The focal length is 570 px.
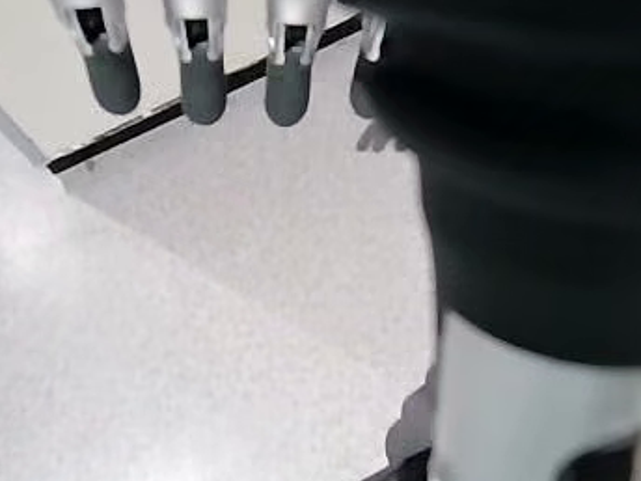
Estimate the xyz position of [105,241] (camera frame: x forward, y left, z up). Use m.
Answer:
(0.582, 0.227, 0.000)

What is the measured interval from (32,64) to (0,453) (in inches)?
14.27

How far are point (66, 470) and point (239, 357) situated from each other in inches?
7.65

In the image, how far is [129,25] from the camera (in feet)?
1.738

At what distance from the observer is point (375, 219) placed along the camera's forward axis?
1.937 feet

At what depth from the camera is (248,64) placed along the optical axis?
0.649 m

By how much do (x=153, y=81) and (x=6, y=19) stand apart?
158 millimetres

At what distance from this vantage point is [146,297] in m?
0.557

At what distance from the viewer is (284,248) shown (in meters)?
0.578

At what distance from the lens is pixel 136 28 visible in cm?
53.7

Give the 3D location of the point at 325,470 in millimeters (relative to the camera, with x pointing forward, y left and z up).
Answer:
(489, -4, -202)

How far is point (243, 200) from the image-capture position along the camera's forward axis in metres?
0.599

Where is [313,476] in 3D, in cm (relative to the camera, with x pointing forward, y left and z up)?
(48.8, 0.6, -20.7)

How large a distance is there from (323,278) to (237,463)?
194mm

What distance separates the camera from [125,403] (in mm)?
514

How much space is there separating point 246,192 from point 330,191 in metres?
0.087

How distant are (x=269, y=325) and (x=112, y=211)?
213 millimetres

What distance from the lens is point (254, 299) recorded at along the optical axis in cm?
55.6
